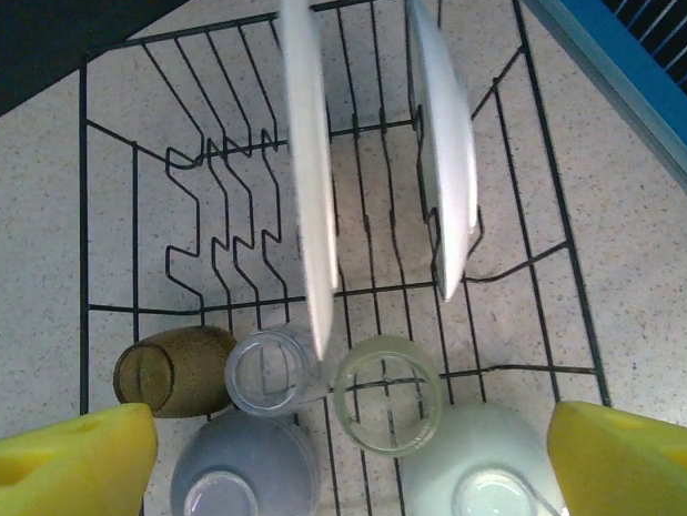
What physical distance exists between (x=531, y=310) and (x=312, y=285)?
0.260 m

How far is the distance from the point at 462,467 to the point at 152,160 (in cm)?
39.4

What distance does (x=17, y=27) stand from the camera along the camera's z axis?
40.8cm

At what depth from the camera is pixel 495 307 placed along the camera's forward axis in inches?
14.81

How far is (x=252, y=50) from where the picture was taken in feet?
1.487

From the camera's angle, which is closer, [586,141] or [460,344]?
[460,344]

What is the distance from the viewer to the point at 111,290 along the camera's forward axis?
16.46 inches

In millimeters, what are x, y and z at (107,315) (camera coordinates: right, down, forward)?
(-227, 55, 413)

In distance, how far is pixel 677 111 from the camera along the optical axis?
398 millimetres

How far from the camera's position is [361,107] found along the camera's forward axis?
42.8cm

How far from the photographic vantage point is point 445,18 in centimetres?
43.7

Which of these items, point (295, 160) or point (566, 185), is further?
point (566, 185)

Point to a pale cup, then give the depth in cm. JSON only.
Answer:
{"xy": [386, 396], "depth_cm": 36.2}

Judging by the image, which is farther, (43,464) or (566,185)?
(566,185)

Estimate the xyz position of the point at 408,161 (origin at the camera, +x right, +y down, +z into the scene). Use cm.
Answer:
(6.2, -9.1, 41.1)

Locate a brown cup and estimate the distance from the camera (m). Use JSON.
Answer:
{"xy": [171, 373], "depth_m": 0.290}

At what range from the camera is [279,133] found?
1.417 ft

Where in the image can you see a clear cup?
(271,373)

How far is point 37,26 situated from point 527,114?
1.557 feet
